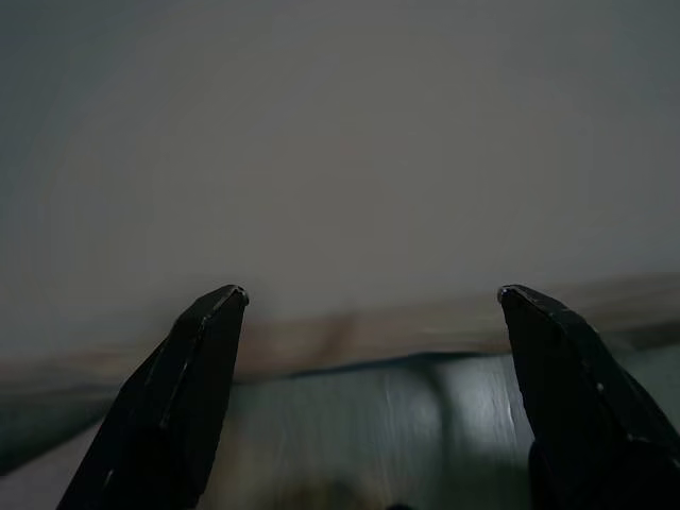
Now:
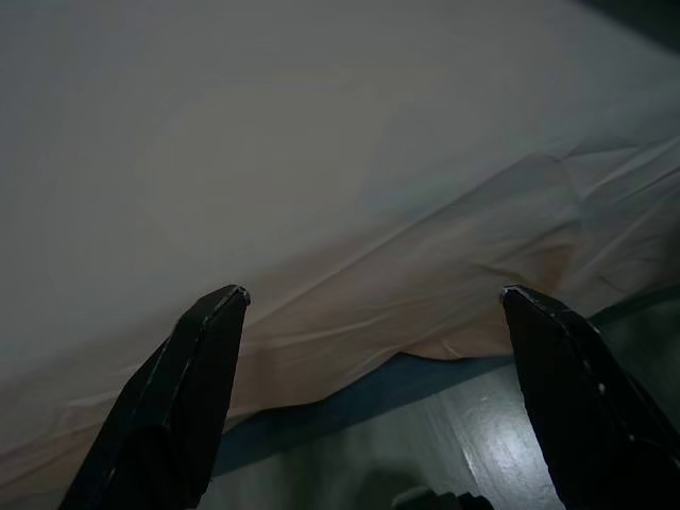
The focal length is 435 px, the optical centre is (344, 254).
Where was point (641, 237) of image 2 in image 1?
out of view
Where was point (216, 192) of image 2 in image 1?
[534, 201]
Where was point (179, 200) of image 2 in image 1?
[496, 196]
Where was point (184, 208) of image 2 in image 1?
[503, 207]
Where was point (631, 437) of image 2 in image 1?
on the gripper
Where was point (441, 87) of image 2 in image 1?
out of view
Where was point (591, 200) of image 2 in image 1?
out of view
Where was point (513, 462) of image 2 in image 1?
hidden
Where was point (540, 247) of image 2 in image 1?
out of view
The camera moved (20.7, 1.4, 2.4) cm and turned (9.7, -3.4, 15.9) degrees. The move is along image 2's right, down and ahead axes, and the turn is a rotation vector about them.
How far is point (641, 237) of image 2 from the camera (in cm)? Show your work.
Same point in image 1: out of view, so can't triangulate
Estimated depth ≈ 23.6 cm
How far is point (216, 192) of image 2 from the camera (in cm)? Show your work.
Same point in image 1: (534, 201)
Lens distortion: small
Corrected for the turn = (534, 201) rotated by (-9.7, 3.4, -15.9) degrees = (550, 219)
Disparity in x = 550 - 216 = 334 px
Pixels from centre = 550 - 344 = 206 px
Depth = (focal length × move right - pixels from centre × move ahead) / disparity = (435 × 20.7 - 206 × 2.4) / 334 = (9004.5 - 494.4) / 334 = 8510.1 / 334 = 25.5 cm
